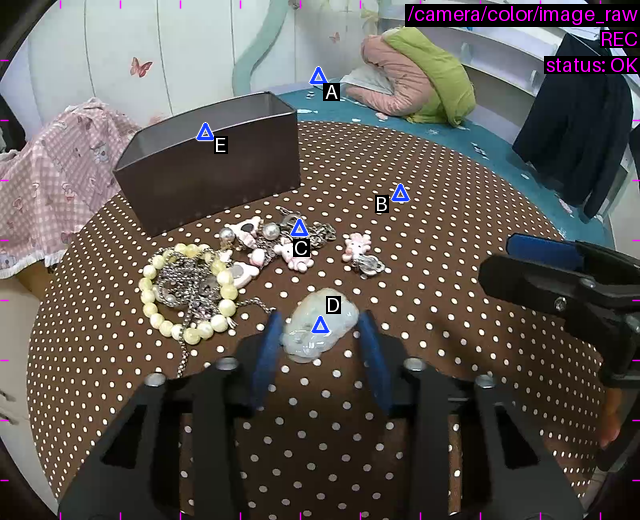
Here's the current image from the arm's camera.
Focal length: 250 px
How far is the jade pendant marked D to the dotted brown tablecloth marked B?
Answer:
Roughly 141 millimetres in a straight line.
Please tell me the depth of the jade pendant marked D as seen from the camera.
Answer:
Maybe 121 millimetres.
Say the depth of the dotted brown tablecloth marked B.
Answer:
That's 202 millimetres.
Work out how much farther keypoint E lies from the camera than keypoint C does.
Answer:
Depth difference is 41 millimetres.
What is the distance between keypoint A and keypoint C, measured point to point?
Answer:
1691 millimetres or so.
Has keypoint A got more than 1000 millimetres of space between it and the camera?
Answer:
yes
